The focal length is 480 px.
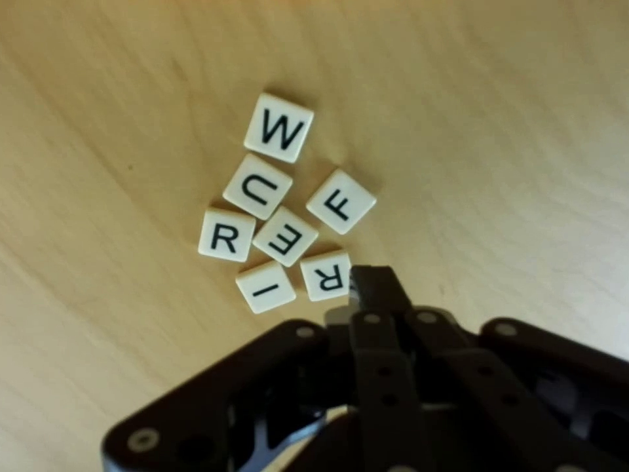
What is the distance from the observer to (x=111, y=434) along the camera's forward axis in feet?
0.28

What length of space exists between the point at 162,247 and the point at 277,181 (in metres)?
0.05

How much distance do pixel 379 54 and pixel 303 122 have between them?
1.26 inches

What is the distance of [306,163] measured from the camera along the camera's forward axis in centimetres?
16.9

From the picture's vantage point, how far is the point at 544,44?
159mm

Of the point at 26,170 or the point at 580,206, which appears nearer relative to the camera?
the point at 26,170

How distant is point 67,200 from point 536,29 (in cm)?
16.6

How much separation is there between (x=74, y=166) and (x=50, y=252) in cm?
3.7

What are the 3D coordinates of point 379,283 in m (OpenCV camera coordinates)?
(0.020, 0.015, 0.154)

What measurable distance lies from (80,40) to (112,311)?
0.10m

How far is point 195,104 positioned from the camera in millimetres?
156

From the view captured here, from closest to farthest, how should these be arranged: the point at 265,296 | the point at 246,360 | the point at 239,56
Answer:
the point at 246,360 < the point at 239,56 < the point at 265,296

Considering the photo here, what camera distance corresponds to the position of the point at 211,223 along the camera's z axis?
0.17m

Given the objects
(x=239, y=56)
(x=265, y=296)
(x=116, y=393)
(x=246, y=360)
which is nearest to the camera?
(x=246, y=360)

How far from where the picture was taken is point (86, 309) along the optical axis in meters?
0.19

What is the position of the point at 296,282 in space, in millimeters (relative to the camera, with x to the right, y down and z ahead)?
(-7, 19, 192)

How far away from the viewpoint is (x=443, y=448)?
3.39 inches

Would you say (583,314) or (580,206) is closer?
(580,206)

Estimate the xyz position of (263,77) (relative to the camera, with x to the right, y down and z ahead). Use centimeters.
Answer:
(-1.6, -5.1, 15.4)

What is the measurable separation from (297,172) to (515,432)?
11.2 cm

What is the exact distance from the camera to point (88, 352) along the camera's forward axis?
199mm

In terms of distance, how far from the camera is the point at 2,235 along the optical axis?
0.17m

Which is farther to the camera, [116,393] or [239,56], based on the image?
[116,393]
